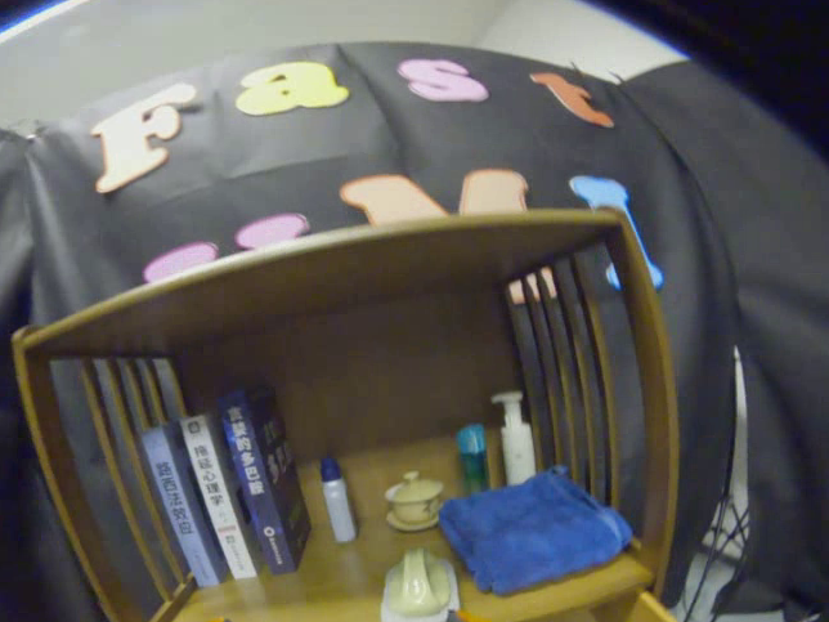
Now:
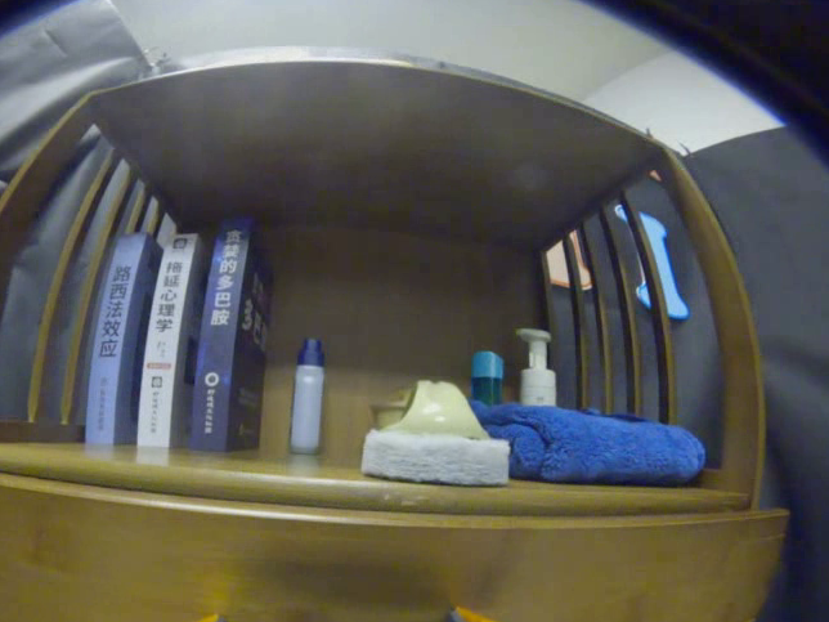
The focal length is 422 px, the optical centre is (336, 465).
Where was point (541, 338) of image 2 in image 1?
[513, 400]
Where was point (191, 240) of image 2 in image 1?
[201, 422]
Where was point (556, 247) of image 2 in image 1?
[517, 284]
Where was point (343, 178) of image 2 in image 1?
[296, 305]
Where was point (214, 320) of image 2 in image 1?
[252, 490]
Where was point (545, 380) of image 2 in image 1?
[521, 435]
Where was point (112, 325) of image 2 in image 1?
[179, 511]
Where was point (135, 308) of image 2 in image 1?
[189, 492]
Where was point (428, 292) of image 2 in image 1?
[407, 366]
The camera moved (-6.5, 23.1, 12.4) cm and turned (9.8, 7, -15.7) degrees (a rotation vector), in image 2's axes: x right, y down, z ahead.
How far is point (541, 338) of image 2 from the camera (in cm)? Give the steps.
Match in image 1: (513, 400)
Lens distortion: too large to triangulate
Estimated depth ≈ 43.9 cm
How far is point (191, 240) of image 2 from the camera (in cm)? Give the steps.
Match in image 1: (201, 422)
Lens distortion: too large to triangulate
Estimated depth ≈ 35.0 cm
